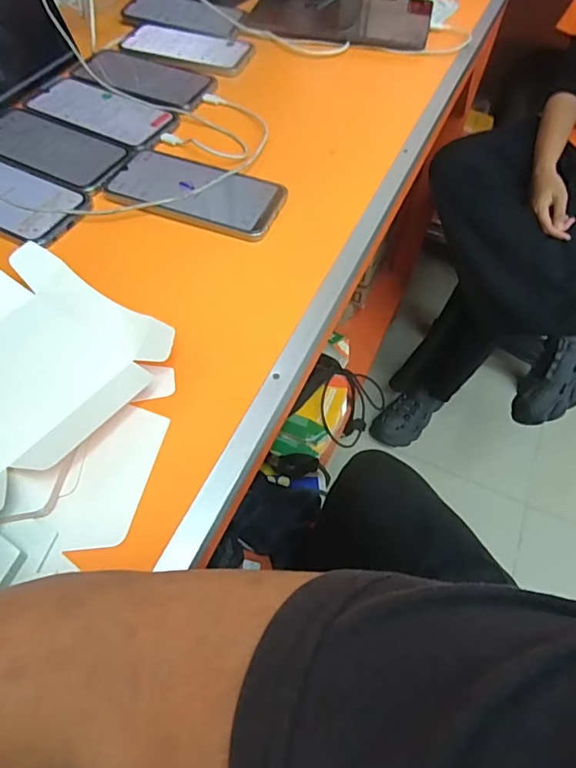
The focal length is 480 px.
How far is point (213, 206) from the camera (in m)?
0.472
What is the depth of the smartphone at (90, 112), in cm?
55.2
